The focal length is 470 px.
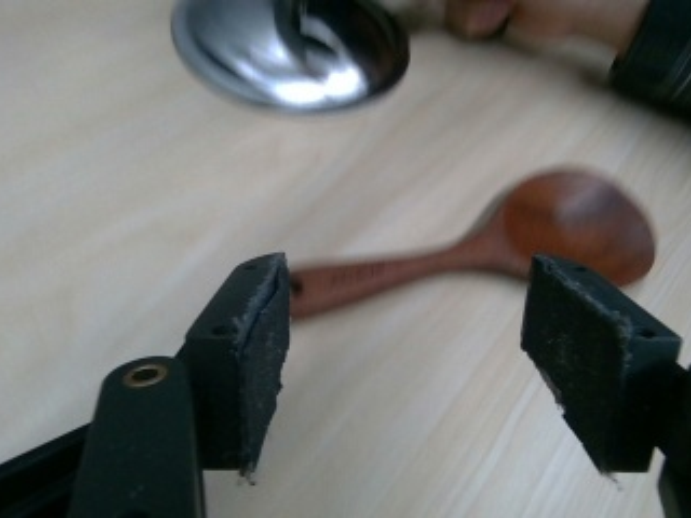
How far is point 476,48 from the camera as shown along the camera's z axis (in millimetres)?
327

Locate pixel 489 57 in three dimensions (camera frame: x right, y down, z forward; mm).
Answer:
(101, -142, 324)

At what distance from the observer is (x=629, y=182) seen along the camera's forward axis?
0.284 meters

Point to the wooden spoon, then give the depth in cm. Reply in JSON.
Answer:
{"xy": [512, 244], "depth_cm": 22.6}

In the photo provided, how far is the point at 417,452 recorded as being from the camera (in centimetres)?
18.5

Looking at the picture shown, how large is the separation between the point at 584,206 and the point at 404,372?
0.141m

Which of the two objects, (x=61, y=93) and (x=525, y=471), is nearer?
(x=525, y=471)

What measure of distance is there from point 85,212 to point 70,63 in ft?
0.330

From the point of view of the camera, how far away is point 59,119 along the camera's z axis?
23.8 cm

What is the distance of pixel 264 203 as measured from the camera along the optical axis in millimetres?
232

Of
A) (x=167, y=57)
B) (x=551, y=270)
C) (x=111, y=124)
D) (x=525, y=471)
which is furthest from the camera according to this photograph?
(x=167, y=57)

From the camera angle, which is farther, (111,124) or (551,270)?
(111,124)

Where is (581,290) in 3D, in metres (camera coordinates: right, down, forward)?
(0.043, 0.006, 0.082)

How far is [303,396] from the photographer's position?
189 mm

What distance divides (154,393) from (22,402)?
0.144 meters

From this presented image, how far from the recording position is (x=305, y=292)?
197 mm

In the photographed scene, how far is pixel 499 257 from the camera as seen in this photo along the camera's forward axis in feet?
0.725

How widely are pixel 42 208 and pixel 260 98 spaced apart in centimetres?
12.1
